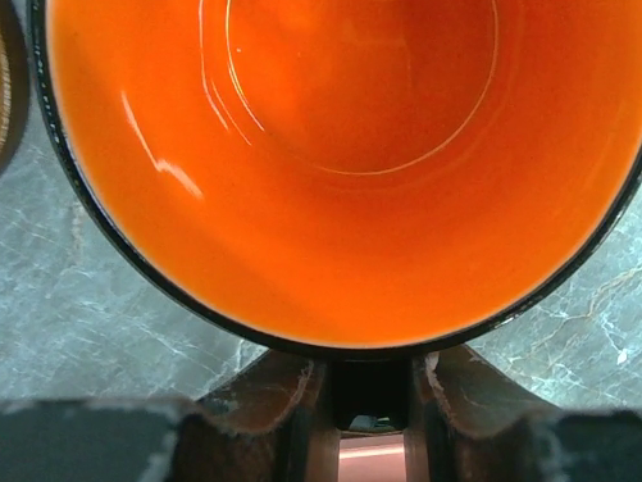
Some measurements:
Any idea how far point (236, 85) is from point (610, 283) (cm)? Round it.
15 centimetres
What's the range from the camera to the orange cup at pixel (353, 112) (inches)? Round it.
6 inches
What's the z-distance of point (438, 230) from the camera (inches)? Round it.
5 inches
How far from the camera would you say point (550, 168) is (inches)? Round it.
4 inches
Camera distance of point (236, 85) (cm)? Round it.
15 centimetres
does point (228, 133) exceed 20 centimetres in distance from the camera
No
